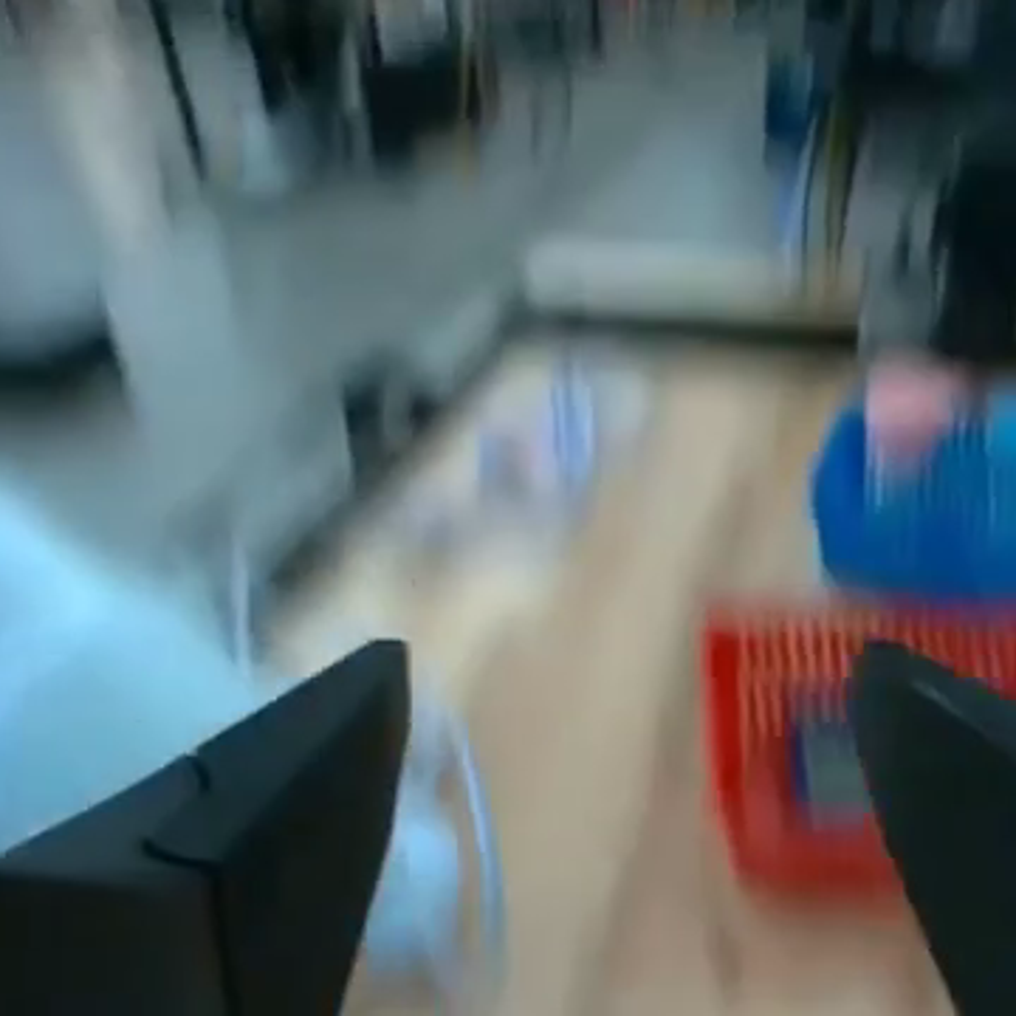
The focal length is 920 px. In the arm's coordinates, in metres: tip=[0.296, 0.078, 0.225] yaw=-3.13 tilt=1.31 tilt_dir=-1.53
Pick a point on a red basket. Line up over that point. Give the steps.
Red basket: pixel (783, 650)
Going straight down, the gripper lands: below the image
Error right in the image ≈ 0.068 m
Error up in the image ≈ 0.214 m
Image right, in the arm's axes = (cos(yaw), sin(yaw)) = (cos(-3.13), sin(-3.13)) = (-1.000, -0.012)
Image up, in the arm's axes = (-sin(yaw), cos(yaw)) = (0.012, -1.000)
Move = error right × image right + error up × image up = 0.068 × (-1.000, -0.012) + 0.214 × (0.012, -1.000) = (-0.065, -0.215) m
Target = tip + move = (0.296, 0.078) + (-0.065, -0.215) = (0.231, -0.137) m
Distance to move = √((-0.065)² + (-0.215)²) = 0.225 m
Lined up before the move (within 0.02 m)? 0.225 ≥ 0.02, so no
